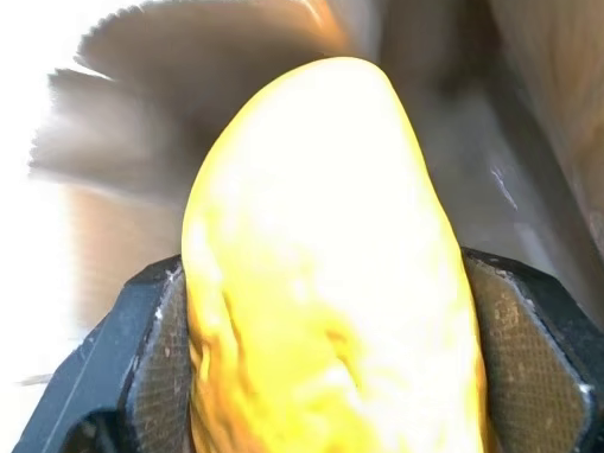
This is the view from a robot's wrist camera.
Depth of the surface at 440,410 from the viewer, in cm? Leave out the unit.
6.9
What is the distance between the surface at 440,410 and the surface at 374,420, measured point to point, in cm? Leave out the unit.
1.1
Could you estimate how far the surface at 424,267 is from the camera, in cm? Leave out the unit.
7.4
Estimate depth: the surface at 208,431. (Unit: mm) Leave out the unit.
77
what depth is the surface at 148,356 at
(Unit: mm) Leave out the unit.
65
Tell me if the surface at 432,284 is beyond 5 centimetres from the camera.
Yep.
